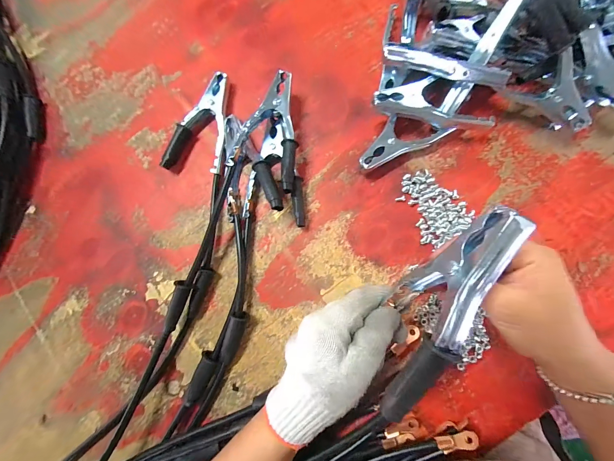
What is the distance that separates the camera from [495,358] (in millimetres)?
296

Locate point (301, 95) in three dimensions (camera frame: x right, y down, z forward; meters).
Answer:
(-0.008, -0.183, 0.362)

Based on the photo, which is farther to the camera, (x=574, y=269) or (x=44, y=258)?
(x=44, y=258)

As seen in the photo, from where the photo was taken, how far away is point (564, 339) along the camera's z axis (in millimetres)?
188

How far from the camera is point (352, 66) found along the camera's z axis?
0.360 metres

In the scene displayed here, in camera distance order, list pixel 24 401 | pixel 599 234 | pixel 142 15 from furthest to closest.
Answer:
pixel 142 15 > pixel 24 401 > pixel 599 234

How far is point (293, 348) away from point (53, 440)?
38.3cm

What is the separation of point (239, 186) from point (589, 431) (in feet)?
1.303

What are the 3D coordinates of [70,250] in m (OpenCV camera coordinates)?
(-0.329, 0.028, 0.371)

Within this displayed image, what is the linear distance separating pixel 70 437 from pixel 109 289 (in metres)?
0.192

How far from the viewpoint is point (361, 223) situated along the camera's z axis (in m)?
0.333

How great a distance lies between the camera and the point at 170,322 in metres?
0.314

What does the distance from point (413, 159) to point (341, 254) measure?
15.0 cm

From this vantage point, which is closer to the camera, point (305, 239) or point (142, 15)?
point (305, 239)

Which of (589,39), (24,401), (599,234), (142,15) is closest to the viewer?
(589,39)

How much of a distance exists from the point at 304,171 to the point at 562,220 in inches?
12.22

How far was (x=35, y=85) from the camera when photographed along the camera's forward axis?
1.335ft

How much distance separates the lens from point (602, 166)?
1.040 feet

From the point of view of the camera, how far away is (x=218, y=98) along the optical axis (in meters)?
0.356

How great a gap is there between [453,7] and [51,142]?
587 mm

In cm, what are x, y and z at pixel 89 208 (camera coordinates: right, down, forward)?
(-30.2, -3.0, 37.1)

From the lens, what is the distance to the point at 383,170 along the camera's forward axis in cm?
34.0

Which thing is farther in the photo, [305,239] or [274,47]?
[274,47]
